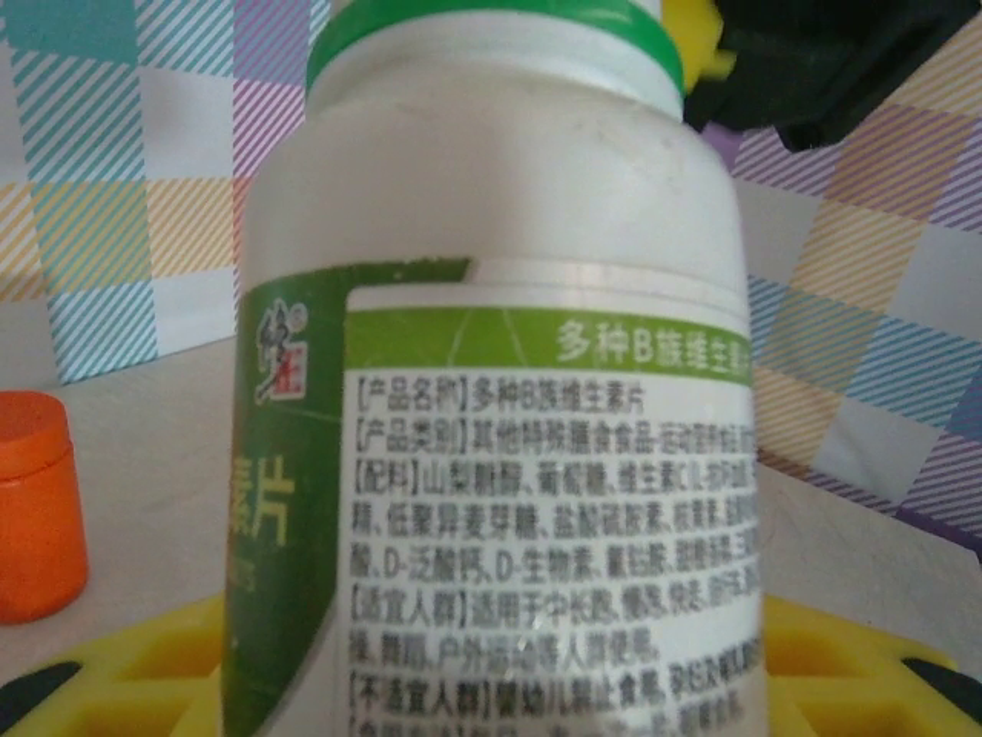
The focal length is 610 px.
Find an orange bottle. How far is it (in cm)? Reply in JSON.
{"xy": [31, 508], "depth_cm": 28.1}
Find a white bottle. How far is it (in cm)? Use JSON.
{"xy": [491, 307], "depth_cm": 4.8}
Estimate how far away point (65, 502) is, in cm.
29.8
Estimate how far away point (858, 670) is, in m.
0.061
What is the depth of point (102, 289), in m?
0.506
